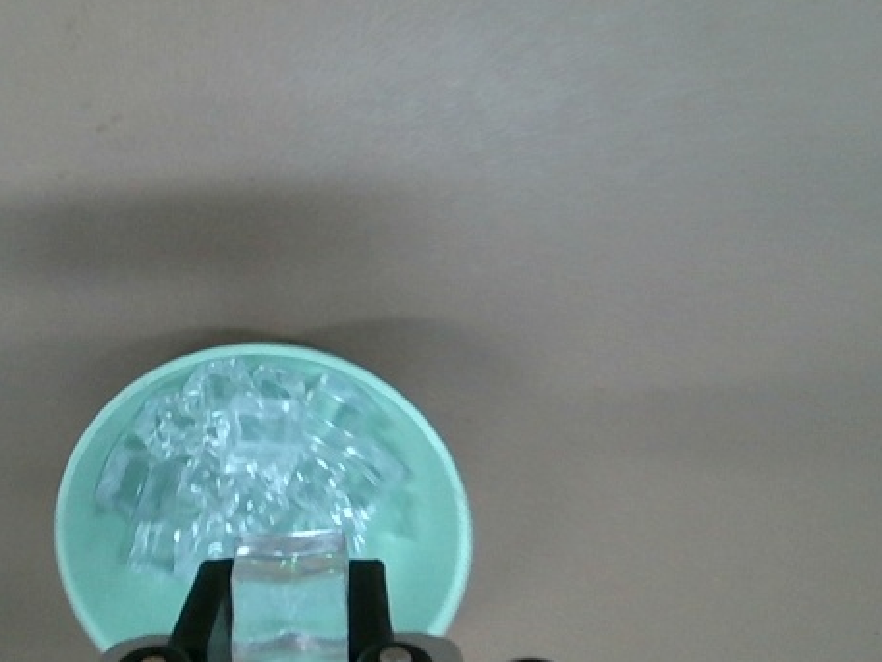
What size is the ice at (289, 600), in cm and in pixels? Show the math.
True size ≈ 2.5 cm
Edge pixels: (289, 535), (289, 659)
Size in pixels = 659 - 535 = 124 px
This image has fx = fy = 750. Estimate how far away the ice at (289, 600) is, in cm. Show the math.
Depth = focal length * true size / size in pixels = 750 * 2.5 / 124 = 15.1 cm
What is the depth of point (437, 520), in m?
0.255
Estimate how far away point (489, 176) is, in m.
0.268
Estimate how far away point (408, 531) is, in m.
0.270
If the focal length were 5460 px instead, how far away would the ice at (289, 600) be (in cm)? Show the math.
Depth = focal length * true size / size in pixels = 5460 * 2.5 / 124 = 110.1 cm
